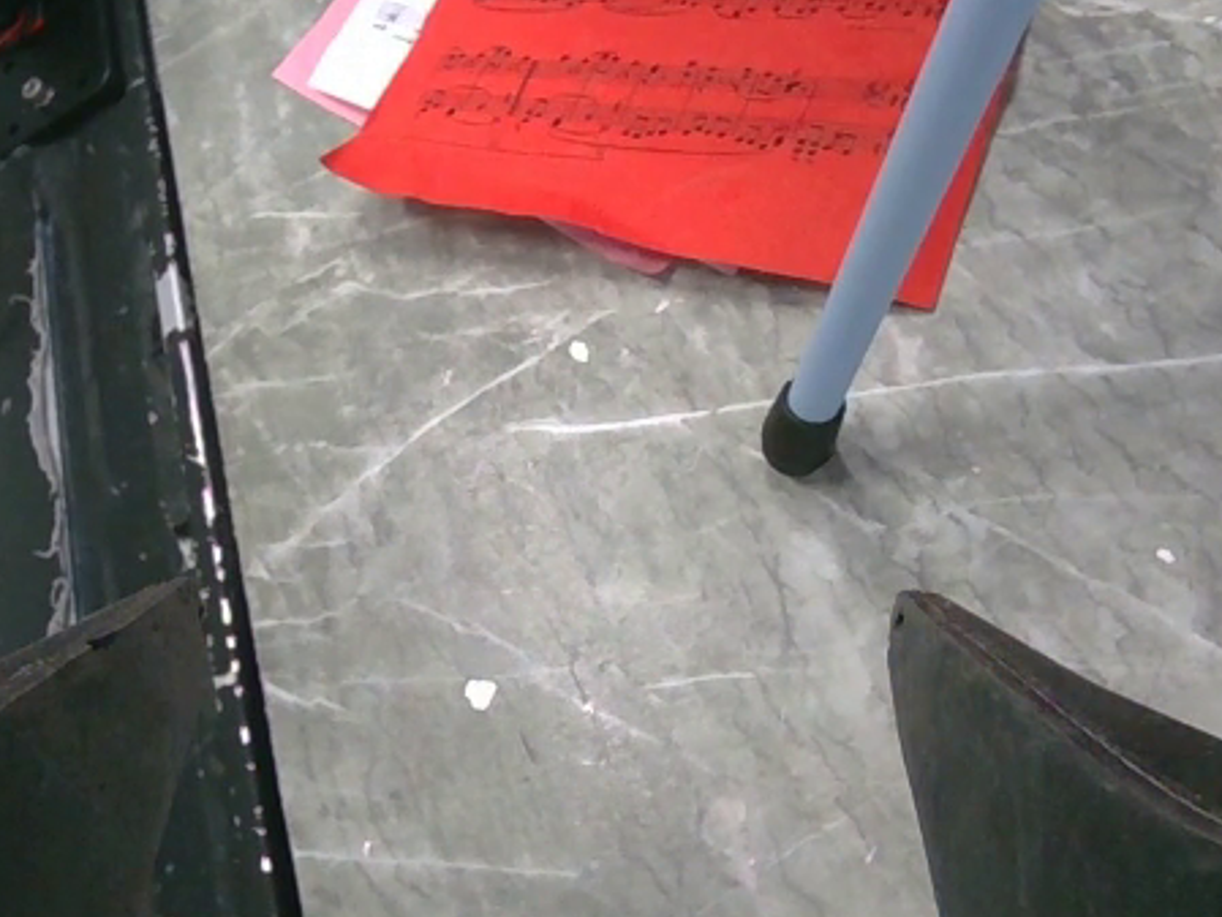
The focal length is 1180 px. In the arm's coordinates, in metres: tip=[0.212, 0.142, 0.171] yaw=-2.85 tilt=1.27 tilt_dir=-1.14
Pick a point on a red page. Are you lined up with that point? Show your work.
Red page: pixel (651, 82)
Going straight down, the gripper lands at: (839, 773)
Offset right in the picture: about -0.040 m
Offset up in the picture: about 0.217 m
Picture right, in the arm's axes = (cos(yaw), sin(yaw)) = (cos(-2.85), sin(-2.85)) = (-0.958, -0.287)
Picture up, in the arm's axes = (-sin(yaw), cos(yaw)) = (0.287, -0.958)
Move = offset right * picture right + offset up * picture up = -0.040 * (-0.958, -0.287) + 0.217 * (0.287, -0.958) = (0.101, -0.196) m
New position = tip + move = (0.212, 0.142) + (0.101, -0.196) = (0.313, -0.054) m
Length of the move = sqrt(0.101^2 + (-0.196)^2) = 0.220 m
Lined up (within 0.02 m)? 0.220 >= 0.02, so no
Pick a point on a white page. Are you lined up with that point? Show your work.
White page: pixel (371, 42)
Going straight down, the gripper lands at: (839, 773)
Offset right in the picture: about -0.154 m
Offset up in the picture: about 0.277 m
Picture right, in the arm's axes = (cos(yaw), sin(yaw)) = (cos(-2.85), sin(-2.85)) = (-0.958, -0.287)
Picture up, in the arm's axes = (-sin(yaw), cos(yaw)) = (0.287, -0.958)
Move = offset right * picture right + offset up * picture up = -0.154 * (-0.958, -0.287) + 0.277 * (0.287, -0.958) = (0.227, -0.221) m
New position = tip + move = (0.212, 0.142) + (0.227, -0.221) = (0.439, -0.079) m
Length of the move = sqrt(0.227^2 + (-0.221)^2) = 0.317 m
Lined up (within 0.02 m)? 0.317 >= 0.02, so no
